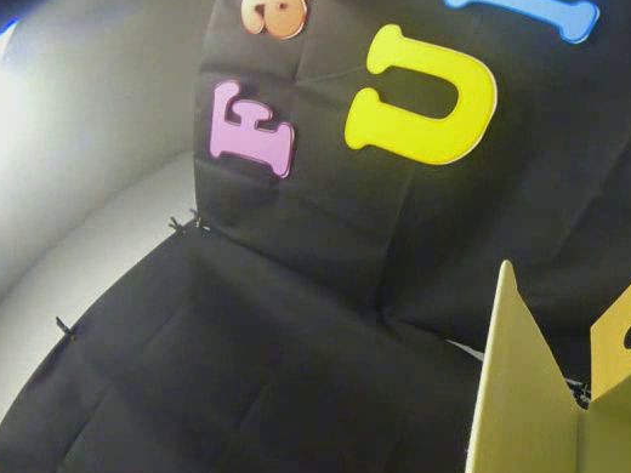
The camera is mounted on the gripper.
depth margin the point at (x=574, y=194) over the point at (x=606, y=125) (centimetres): 10.1
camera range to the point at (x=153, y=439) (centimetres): 75.9
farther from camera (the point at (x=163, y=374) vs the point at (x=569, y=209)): point at (x=163, y=374)
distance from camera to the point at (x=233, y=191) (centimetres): 124.4
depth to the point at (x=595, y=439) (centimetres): 25.5
